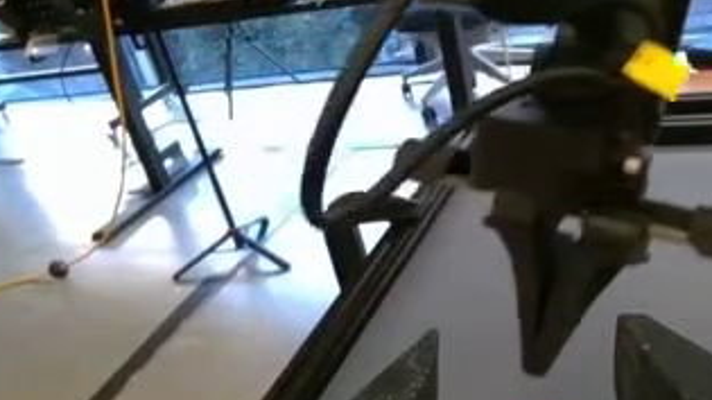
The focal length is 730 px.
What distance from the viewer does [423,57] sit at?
3.490m

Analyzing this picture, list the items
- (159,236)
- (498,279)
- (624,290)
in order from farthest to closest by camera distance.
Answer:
(159,236) > (498,279) > (624,290)

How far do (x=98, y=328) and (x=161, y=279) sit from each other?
0.897 feet

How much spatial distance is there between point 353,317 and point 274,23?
11.024 ft

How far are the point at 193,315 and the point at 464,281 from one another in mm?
1822

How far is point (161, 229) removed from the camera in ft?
9.168

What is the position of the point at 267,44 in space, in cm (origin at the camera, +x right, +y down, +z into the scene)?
(-42.3, -77.0, 373.3)

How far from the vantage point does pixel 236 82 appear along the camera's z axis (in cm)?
387.1

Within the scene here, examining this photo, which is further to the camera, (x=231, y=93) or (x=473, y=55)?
(x=231, y=93)

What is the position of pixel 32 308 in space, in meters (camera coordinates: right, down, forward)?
(-1.025, 0.351, 2.463)

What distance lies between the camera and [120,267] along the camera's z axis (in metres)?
2.586

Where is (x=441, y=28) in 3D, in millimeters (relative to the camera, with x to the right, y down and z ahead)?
(272, -532, 2277)

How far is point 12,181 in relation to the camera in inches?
142.07

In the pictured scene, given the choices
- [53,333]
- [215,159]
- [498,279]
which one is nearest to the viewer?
[498,279]

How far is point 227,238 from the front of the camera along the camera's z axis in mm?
2584

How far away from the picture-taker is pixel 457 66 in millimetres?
2324

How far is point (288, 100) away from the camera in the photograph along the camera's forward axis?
371.7cm

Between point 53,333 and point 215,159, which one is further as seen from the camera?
point 215,159

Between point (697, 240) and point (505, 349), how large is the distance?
0.529 feet

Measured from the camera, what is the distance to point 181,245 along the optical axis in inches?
103.31

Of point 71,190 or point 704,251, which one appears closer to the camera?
point 704,251

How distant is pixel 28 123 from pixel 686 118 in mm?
3948

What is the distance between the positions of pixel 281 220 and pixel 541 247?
2.343 m
